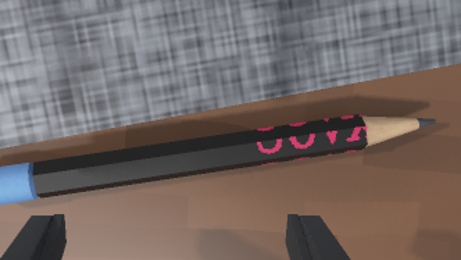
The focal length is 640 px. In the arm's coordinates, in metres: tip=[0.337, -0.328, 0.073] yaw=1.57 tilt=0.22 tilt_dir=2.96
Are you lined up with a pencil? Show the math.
Pencil: at (193, 156)
Spot straight below the gripper: (171, 182)
Offset right in the image ≈ 0.005 m
Offset up in the image ≈ 0.009 m
Image right, in the arm's axes = (cos(yaw), sin(yaw)) = (cos(1.57), sin(1.57)) = (0.001, 1.000)
Image up, in the arm's axes = (-sin(yaw), cos(yaw)) = (-1.000, 0.001)
Move = offset right × image right + offset up × image up = 0.005 × (0.001, 1.000) + 0.009 × (-1.000, 0.001) = (-0.009, 0.005) m
New position = tip + move = (0.337, -0.328) + (-0.009, 0.005) = (0.328, -0.323) m
Distance to move = √((-0.009)² + 0.005²) = 0.010 m
Lined up (within 0.02 m)? 0.010 < 0.02, so yes
